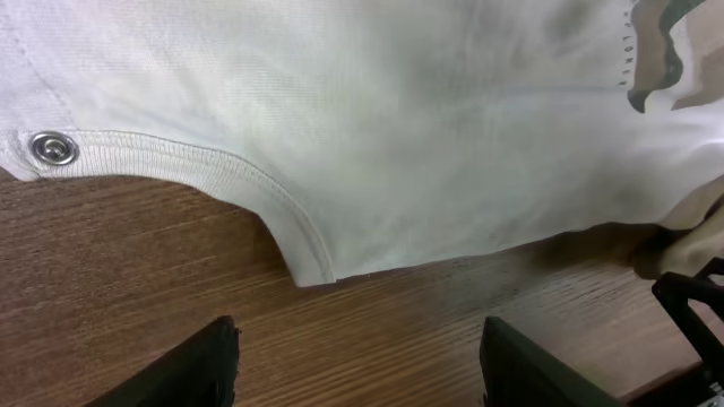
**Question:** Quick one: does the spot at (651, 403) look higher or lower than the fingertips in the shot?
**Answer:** Lower.

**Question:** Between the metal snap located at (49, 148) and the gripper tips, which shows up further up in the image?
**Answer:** The metal snap located at (49, 148).

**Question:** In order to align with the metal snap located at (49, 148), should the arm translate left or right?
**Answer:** Left.

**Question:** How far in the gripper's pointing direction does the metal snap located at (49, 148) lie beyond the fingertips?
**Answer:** 17 millimeters.

